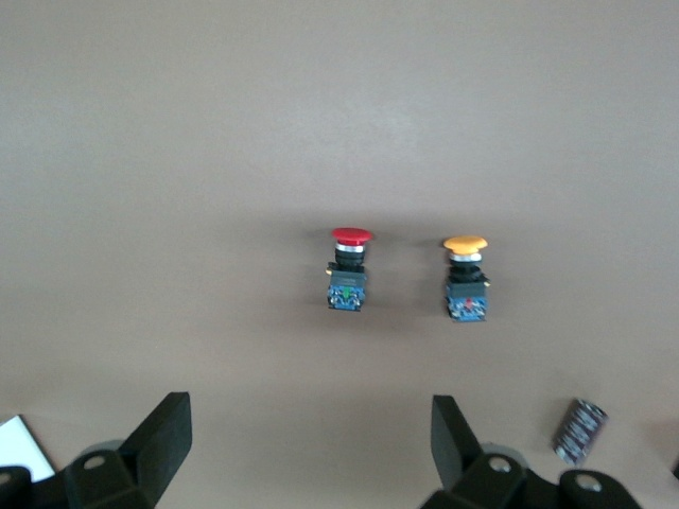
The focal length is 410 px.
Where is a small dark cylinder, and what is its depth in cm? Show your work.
Pixel: (578, 429)
Edge pixels: (563, 459), (592, 403)
Size in pixels = √((592 − 563)² + (459 − 403)²) = 63 px
Real size ≈ 6.5 cm
Distance from the camera = focal length × real size / size in pixels = 410 × 6.5 / 63 = 42.3 cm
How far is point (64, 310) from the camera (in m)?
0.457
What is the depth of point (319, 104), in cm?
39.4
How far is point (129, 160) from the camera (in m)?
0.418
